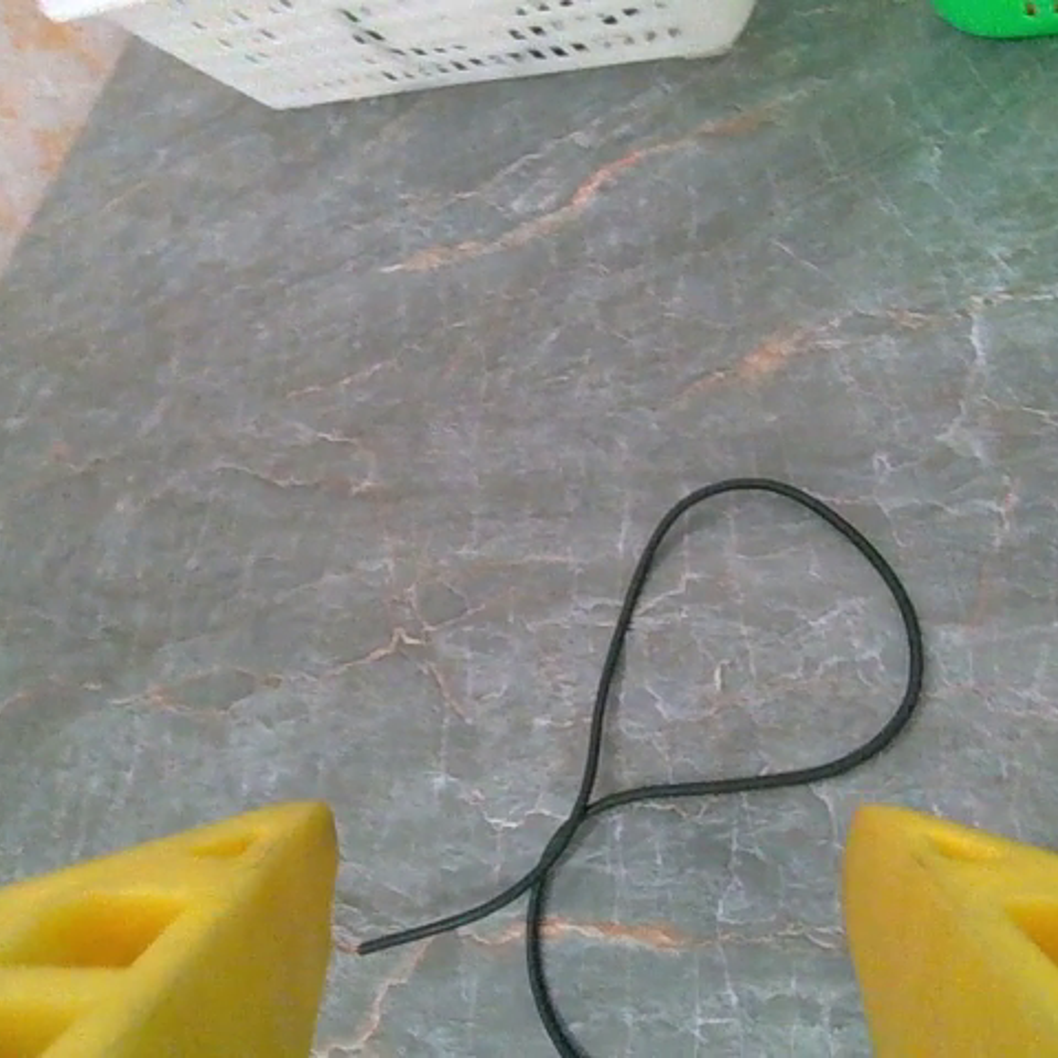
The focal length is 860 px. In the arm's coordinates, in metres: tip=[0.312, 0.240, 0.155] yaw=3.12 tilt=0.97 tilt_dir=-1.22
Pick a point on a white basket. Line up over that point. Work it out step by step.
White basket: pixel (289, 54)
Going straight down, the gripper lands at: (867, 878)
Offset right in the image ≈ -0.193 m
Offset up in the image ≈ 0.339 m
Image right, in the arm's axes = (cos(yaw), sin(yaw)) = (cos(3.12), sin(3.12)) = (-1.000, 0.022)
Image up, in the arm's axes = (-sin(yaw), cos(yaw)) = (-0.022, -1.000)
Move = offset right * image right + offset up * image up = -0.193 * (-1.000, 0.022) + 0.339 * (-0.022, -1.000) = (0.186, -0.343) m
Goal = tip + move = (0.312, 0.240) + (0.186, -0.343) = (0.498, -0.103) m
Length of the move = sqrt(0.186^2 + (-0.343)^2) = 0.390 m
Lined up before moving (within 0.02 m)? 0.390 >= 0.02, so no
